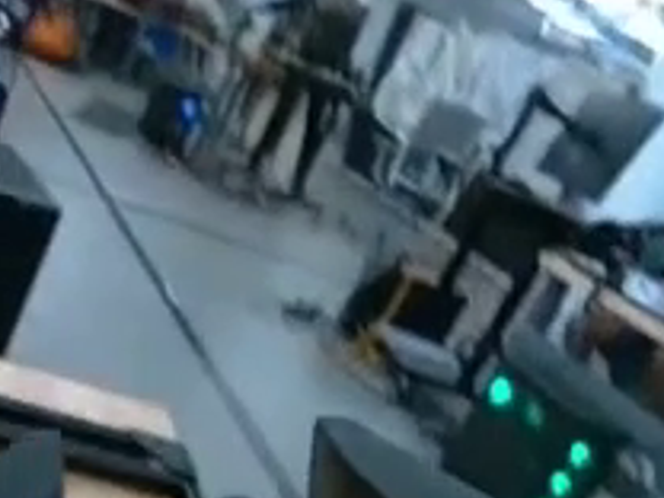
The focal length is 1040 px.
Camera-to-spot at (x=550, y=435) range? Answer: approximately 3.7m
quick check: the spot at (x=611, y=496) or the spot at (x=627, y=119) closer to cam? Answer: the spot at (x=611, y=496)
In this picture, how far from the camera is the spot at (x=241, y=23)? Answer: approximately 5.9m
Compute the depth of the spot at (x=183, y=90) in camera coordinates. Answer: approximately 5.9m
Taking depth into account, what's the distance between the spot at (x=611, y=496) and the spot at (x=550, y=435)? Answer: approximately 0.3m
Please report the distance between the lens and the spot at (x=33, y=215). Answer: approximately 2.6m
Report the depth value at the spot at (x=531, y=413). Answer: approximately 3.7m
